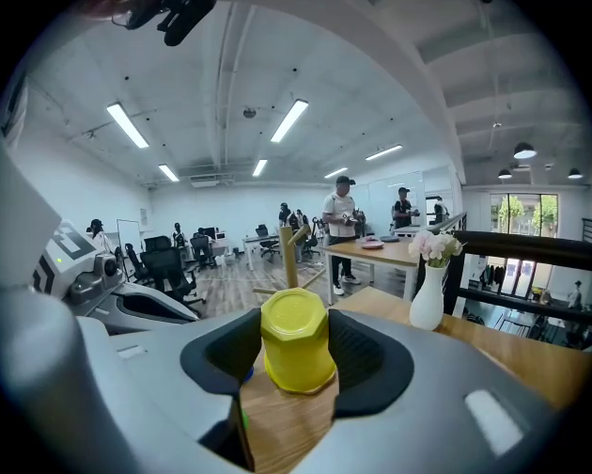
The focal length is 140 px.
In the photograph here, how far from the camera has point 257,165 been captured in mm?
3728

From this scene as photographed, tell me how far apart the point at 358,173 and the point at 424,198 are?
279.6 cm

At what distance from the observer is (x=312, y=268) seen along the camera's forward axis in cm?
310.7

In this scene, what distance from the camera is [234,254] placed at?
169.86 inches

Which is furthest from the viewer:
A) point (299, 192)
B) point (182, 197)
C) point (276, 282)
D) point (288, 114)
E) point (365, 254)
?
point (299, 192)

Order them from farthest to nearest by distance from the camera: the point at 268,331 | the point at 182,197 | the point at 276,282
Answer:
the point at 182,197
the point at 276,282
the point at 268,331

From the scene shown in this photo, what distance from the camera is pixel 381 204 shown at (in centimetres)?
470.7

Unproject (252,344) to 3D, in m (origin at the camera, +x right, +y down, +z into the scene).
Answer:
(-0.028, 0.070, 0.077)

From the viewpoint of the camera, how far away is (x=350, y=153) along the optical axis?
4908 millimetres

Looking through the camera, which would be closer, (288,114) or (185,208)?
(288,114)

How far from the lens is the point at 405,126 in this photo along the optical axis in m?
2.85

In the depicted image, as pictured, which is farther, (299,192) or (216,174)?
(299,192)

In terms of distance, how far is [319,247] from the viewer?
4.94m

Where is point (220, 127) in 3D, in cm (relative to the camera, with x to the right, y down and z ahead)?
(-172.6, -252.3, 256.2)

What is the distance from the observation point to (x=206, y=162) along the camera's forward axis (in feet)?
12.52

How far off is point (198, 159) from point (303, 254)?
4.43 m

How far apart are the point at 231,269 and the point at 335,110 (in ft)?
15.98

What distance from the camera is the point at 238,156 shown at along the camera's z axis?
4.20 metres

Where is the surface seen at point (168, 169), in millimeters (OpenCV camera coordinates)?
(-3157, -1688, 2628)

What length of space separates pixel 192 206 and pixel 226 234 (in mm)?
1653

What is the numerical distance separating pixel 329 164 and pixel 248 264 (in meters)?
5.27

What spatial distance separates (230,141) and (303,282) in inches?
160.12

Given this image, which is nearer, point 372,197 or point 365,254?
point 365,254
